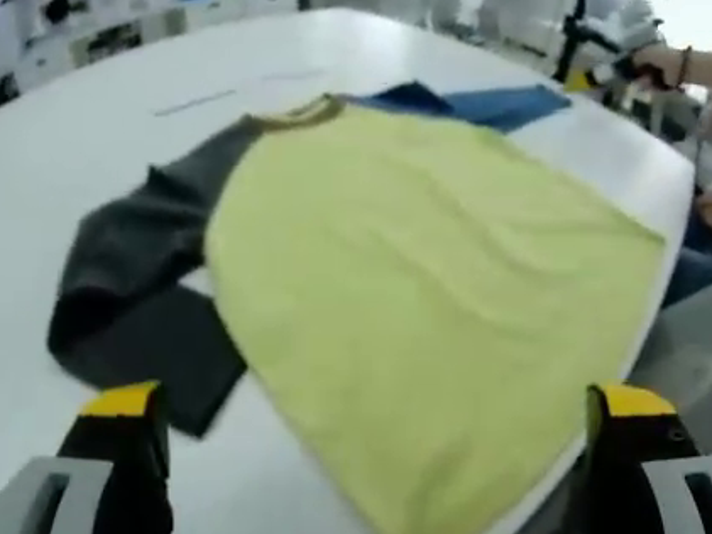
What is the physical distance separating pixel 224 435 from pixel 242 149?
0.899 ft

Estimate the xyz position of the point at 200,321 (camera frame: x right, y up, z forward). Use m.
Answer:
(-0.097, -0.036, 0.209)

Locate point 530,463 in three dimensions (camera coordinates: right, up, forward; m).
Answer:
(0.091, -0.108, 0.155)

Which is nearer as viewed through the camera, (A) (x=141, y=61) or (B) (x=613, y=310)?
(B) (x=613, y=310)

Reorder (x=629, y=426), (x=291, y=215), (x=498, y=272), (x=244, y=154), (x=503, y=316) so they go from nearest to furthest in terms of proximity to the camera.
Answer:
(x=629, y=426) < (x=503, y=316) < (x=498, y=272) < (x=291, y=215) < (x=244, y=154)

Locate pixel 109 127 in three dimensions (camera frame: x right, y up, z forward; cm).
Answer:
(-35.5, 18.8, 39.2)

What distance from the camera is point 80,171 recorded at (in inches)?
12.57

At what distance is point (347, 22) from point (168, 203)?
2.778 ft

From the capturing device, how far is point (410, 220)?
0.28 m

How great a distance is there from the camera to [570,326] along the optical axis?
213mm

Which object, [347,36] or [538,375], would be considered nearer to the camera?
[538,375]

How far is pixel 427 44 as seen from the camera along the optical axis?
2.274 feet

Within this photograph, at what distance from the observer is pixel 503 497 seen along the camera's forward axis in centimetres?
14.4

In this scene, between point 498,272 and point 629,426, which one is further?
point 498,272

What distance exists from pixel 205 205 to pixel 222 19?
2.23 m

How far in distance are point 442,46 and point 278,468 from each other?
33.53 inches

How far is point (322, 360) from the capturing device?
0.647ft

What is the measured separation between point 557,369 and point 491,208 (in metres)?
0.15

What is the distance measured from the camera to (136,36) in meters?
3.23

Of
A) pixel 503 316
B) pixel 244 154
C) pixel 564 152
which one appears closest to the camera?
pixel 503 316

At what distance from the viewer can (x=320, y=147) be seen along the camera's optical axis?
0.34m

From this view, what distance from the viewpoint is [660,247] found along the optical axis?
0.27m

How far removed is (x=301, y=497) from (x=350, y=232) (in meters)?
0.18
